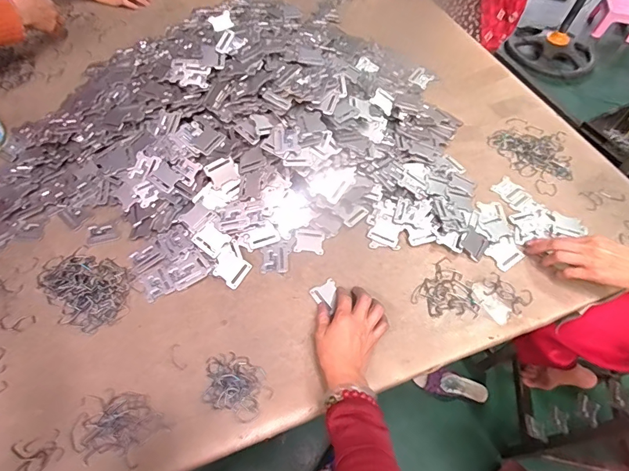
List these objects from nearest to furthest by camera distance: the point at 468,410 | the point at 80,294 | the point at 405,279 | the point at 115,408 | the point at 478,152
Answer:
the point at 115,408
the point at 80,294
the point at 405,279
the point at 478,152
the point at 468,410

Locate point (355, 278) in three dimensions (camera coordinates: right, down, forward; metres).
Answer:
(0.062, 0.066, 0.631)

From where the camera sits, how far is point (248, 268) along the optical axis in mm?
619

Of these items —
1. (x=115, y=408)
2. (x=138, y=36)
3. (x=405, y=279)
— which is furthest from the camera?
(x=138, y=36)

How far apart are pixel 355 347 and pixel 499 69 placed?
2.616 feet

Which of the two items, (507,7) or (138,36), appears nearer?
(138,36)

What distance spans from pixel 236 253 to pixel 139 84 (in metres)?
0.402

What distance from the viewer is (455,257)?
669mm

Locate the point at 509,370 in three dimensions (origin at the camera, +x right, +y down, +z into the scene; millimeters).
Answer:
(606, 427, 1327)

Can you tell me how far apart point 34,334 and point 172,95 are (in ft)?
1.441

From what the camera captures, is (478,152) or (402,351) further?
(478,152)

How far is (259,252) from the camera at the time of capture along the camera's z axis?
2.098 ft

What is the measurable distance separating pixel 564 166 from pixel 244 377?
0.703 m

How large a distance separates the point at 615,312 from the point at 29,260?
0.999m

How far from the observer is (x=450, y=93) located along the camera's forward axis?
2.989 ft

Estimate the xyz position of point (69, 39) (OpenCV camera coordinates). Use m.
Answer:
(-0.572, -0.458, 0.893)

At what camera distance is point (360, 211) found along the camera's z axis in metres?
0.690

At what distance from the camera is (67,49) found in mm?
870

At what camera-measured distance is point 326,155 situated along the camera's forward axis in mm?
690

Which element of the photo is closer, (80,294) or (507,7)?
(80,294)

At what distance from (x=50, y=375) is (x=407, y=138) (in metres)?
0.692

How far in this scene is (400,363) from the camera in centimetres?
56.6

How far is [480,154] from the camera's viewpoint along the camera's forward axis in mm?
813
